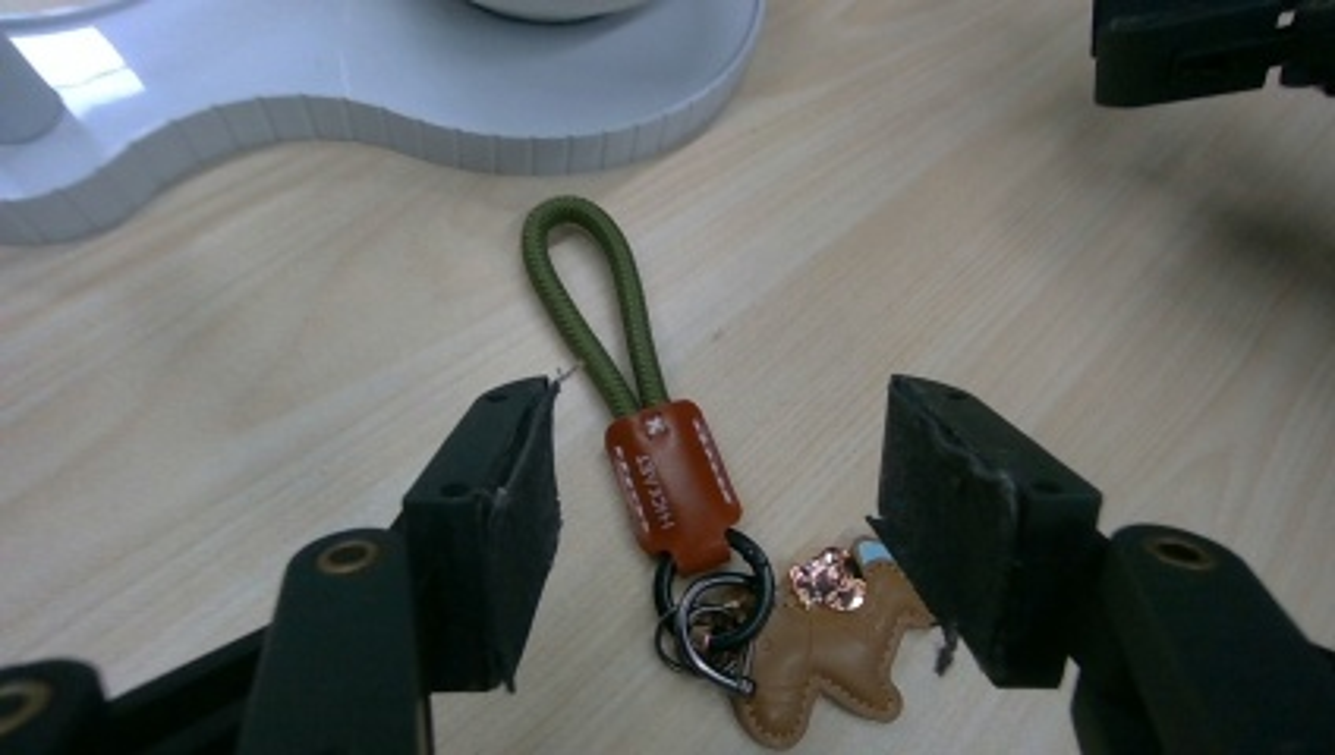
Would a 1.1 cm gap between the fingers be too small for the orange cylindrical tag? Yes
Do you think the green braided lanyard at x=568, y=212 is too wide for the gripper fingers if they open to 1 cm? Yes
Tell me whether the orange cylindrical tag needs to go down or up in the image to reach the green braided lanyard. up
